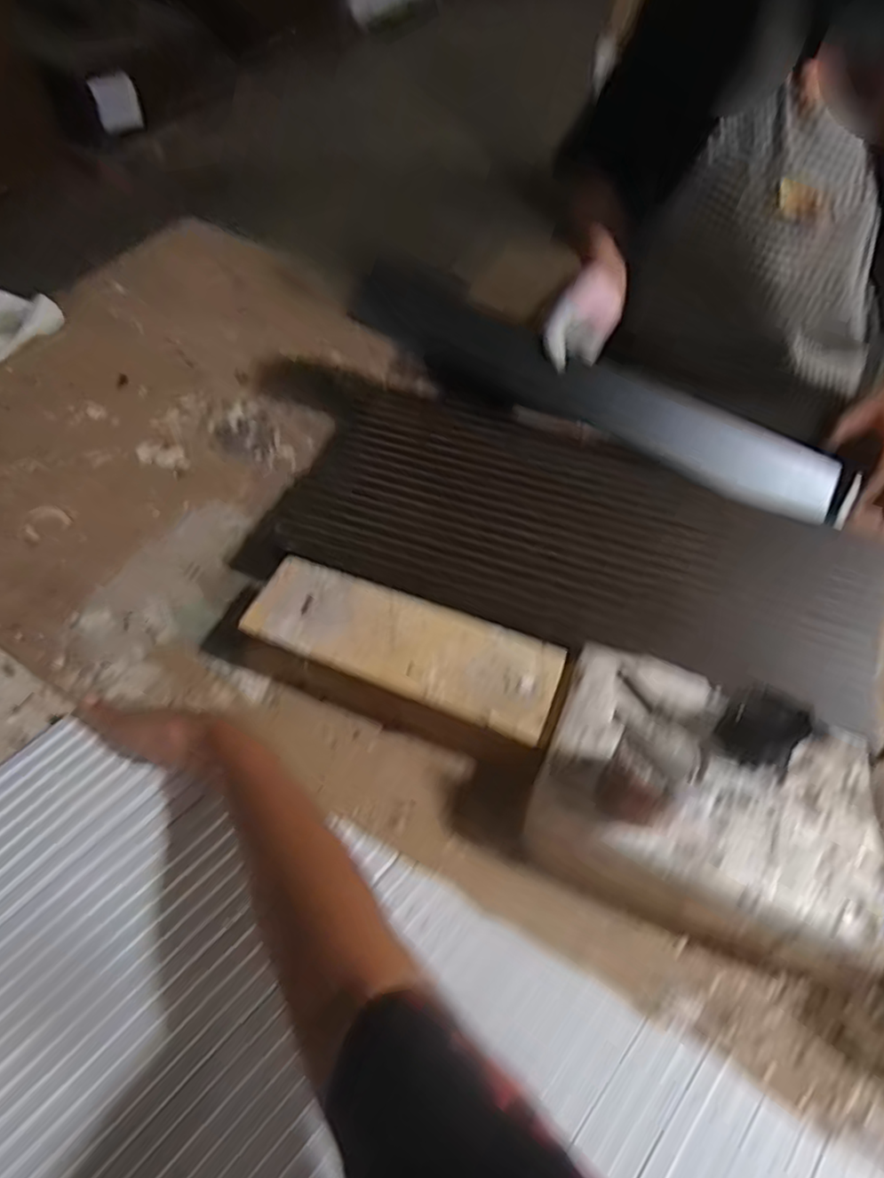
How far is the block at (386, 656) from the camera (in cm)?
68.5
